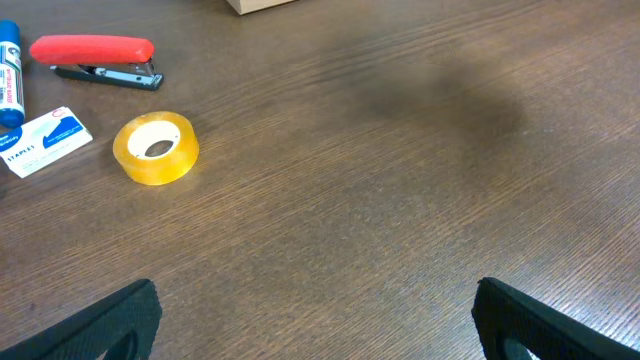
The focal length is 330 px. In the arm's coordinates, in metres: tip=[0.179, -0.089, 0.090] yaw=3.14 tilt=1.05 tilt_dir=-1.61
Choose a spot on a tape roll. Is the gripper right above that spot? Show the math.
Tape roll: pixel (158, 130)
Spot straight below the gripper: (307, 344)
Offset right in the image ≈ -0.115 m
Offset up in the image ≈ 0.141 m
Image right, in the arm's axes = (cos(yaw), sin(yaw)) = (cos(3.14), sin(3.14)) = (-1.000, 0.002)
Image up, in the arm's axes = (-sin(yaw), cos(yaw)) = (-0.002, -1.000)
Move = offset right * image right + offset up * image up = -0.115 * (-1.000, 0.002) + 0.141 * (-0.002, -1.000) = (0.115, -0.141) m
Target = tip + move = (0.179, -0.089) + (0.115, -0.141) = (0.294, -0.230) m
Length of the move = sqrt(0.115^2 + (-0.141)^2) = 0.182 m
Lined up (within 0.02 m)? 0.182 >= 0.02, so no
